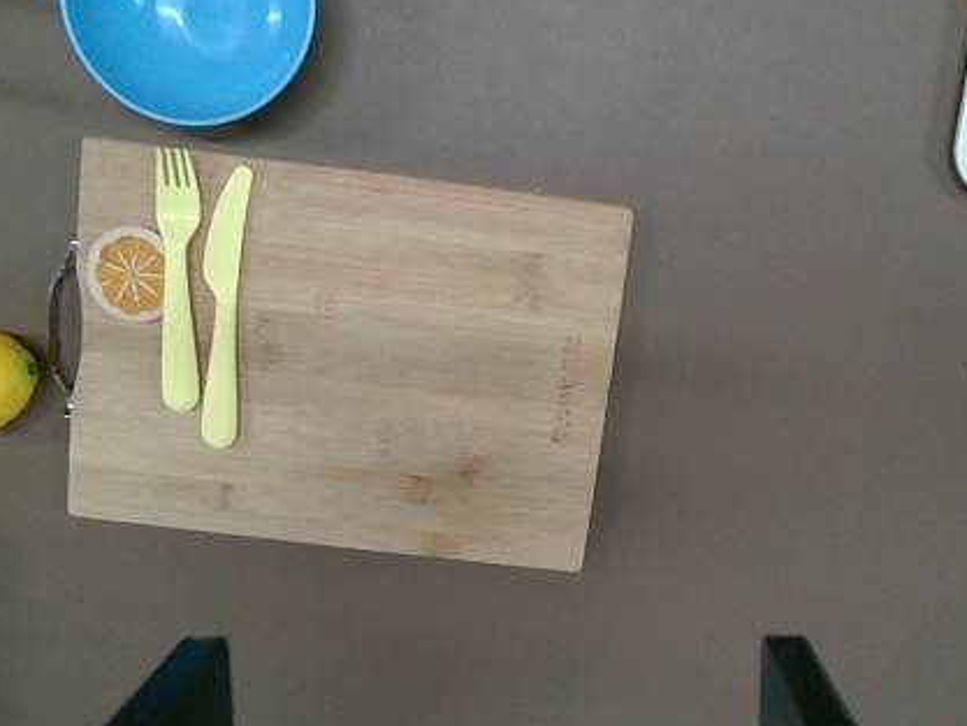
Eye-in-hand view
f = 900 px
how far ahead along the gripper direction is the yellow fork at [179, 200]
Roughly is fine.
About 37 centimeters, forward only.
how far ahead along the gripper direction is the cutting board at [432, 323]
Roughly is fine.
About 39 centimeters, forward only.
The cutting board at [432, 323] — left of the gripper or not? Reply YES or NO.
YES
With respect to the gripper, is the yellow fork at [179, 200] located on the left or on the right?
My answer: left.
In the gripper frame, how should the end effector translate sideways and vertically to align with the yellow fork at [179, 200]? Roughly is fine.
You'd move 21 centimeters left and 10 centimeters up.
